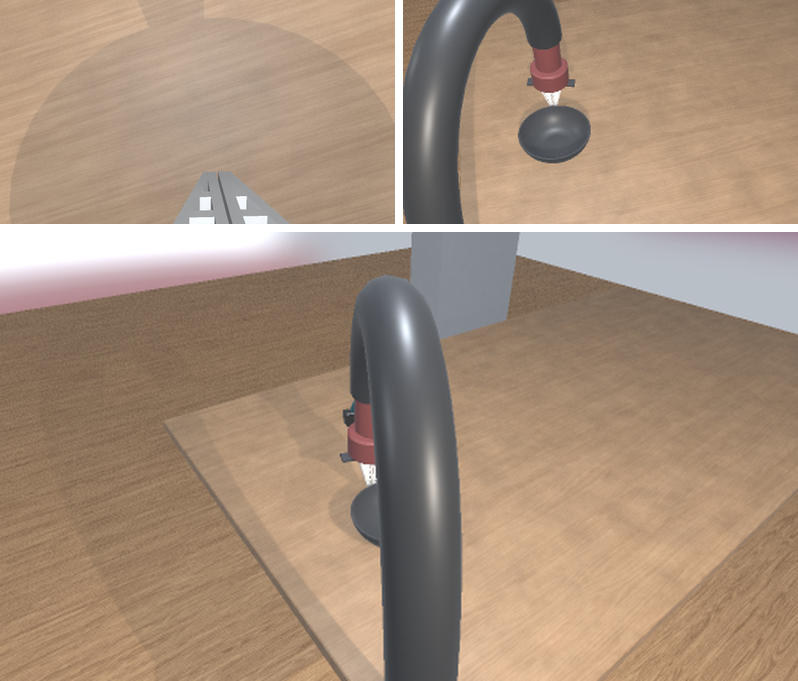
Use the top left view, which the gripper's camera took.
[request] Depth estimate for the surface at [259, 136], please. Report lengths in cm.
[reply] 13.2 cm
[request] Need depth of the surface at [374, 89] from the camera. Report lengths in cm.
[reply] 12.8 cm
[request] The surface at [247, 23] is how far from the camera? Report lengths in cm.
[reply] 12.1 cm
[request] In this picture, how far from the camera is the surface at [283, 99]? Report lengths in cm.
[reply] 12.8 cm
